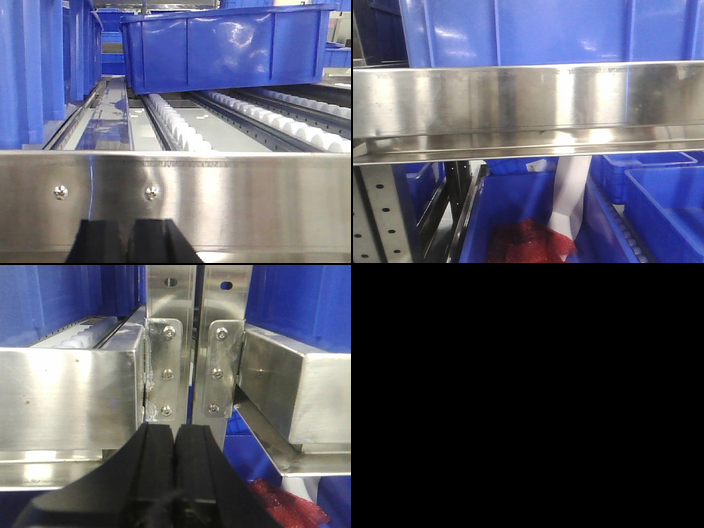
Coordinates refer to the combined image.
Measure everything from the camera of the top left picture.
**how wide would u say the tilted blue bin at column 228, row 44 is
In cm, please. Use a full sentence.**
Edge to edge, the tilted blue bin at column 228, row 44 spans 17.0 centimeters.

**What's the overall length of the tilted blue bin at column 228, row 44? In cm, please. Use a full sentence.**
Judging from the image, the tilted blue bin at column 228, row 44 is about 44.4 centimeters long.

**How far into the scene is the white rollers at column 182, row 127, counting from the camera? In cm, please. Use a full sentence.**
Seen from the camera, the white rollers at column 182, row 127 lies at a depth of 44.1 centimeters.

